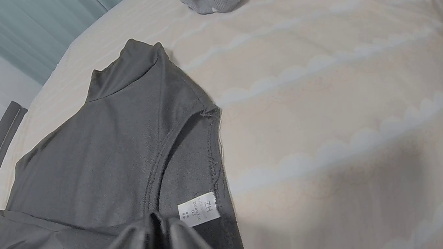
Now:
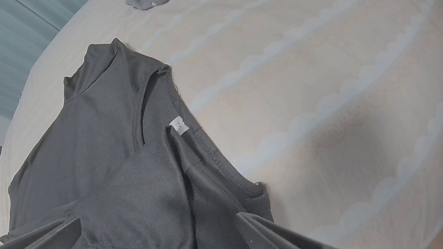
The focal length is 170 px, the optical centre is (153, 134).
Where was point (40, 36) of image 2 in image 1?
[87, 12]
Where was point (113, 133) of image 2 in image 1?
[126, 171]
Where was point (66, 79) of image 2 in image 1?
[95, 72]
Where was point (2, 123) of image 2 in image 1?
[34, 88]
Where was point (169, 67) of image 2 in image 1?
[217, 111]
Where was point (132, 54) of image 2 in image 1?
[174, 72]
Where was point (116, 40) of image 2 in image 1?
[158, 45]
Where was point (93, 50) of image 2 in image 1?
[132, 47]
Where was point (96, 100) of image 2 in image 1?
[118, 114]
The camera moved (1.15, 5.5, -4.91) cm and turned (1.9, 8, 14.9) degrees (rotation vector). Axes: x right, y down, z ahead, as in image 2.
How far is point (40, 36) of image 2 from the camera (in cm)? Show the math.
Same point in image 1: (87, 12)
Lens distortion: too large to triangulate
Estimated depth ≈ 132.1 cm
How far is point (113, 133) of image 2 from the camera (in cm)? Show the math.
Same point in image 1: (126, 171)
Lens distortion: small
Without the rotation = (126, 171) rotated by (-1.9, -8, -14.9) degrees = (113, 187)
Disparity in y = 187 - 133 = 54 px
Pixels from centre = 187 - 134 = 53 px
Depth = (focal length · move down - pixels from centre · move ahead) / disparity = (170 · 5.5 - 53 · (-4.91)) / 54 = (935 - (-260.23)) / 54 = 1195.23 / 54 = 22.1 cm
